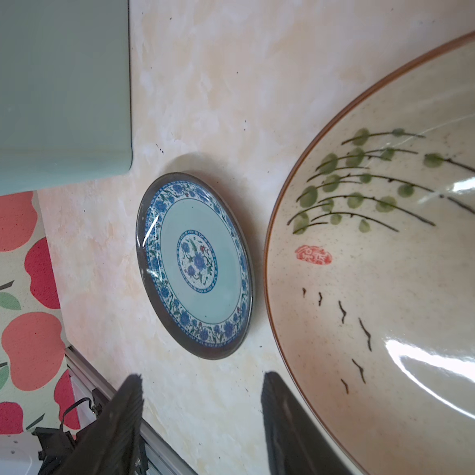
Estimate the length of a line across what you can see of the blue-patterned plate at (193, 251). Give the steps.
Actual size: about 14.8 cm
Opposite edges: (173, 173), (216, 358)
Size in pixels = sqrt((216 - 173)^2 + (358 - 173)^2) = 190 px
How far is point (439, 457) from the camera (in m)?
0.124
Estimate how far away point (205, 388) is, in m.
0.276
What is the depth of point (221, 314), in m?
0.229
